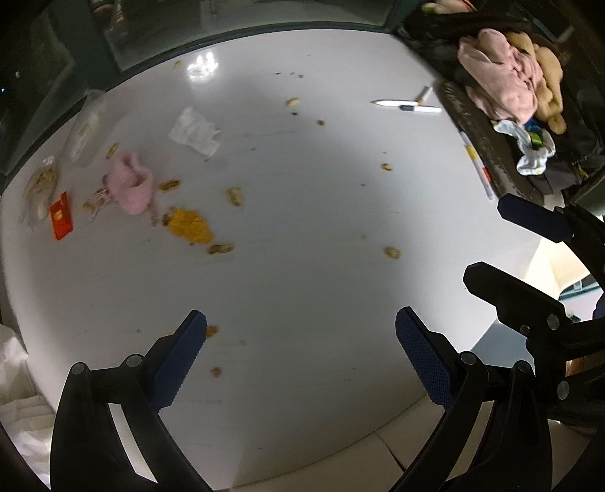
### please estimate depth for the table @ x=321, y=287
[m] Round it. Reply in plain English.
0.27 m, roughly.

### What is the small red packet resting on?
The white tabletop

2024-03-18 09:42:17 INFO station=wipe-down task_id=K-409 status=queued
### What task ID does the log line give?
K-409

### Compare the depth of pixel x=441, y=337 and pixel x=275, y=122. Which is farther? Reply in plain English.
The more distant is pixel x=275, y=122.

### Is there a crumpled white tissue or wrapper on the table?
Yes, a crumpled whitish piece lies on the table.

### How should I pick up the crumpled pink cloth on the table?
Pinch it gently from above and lift it straight up, so it doesn't drag the crumbs around it.

